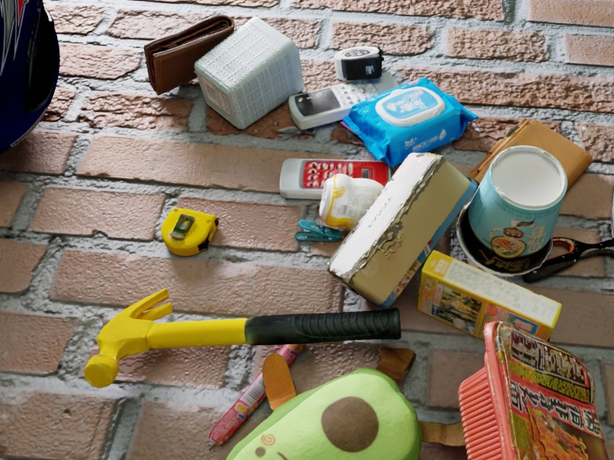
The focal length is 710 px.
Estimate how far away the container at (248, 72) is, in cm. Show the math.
Opposite edges: (209, 106), (293, 41)
Real size ~ 13.9 cm
Size in pixels = sqrt((293 - 209)**2 + (106 - 41)**2) = 106 px
Distance = focal length * real size / size in pixels = 710 * 13.9 / 106 = 93.1 cm
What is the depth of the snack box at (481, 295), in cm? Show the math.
Opposite edges: (420, 279), (551, 333)
Real size ~ 14.6 cm
Size in pixels = sqrt((551 - 420)**2 + (333 - 279)**2) = 142 px
Distance = focal length * real size / size in pixels = 710 * 14.6 / 142 = 73.0 cm
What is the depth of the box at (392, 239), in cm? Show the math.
Opposite edges: (448, 161), (354, 290)
Real size ~ 17.1 cm
Size in pixels = sqrt((448 - 354)**2 + (290 - 161)**2) = 160 px
Distance = focal length * real size / size in pixels = 710 * 17.1 / 160 = 75.9 cm
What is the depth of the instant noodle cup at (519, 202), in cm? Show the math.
Opposite edges: (546, 150), (485, 271)
Real size ~ 14.4 cm
Size in pixels = sqrt((546 - 485)**2 + (271 - 150)**2) = 136 px
Distance = focal length * real size / size in pixels = 710 * 14.4 / 136 = 75.2 cm
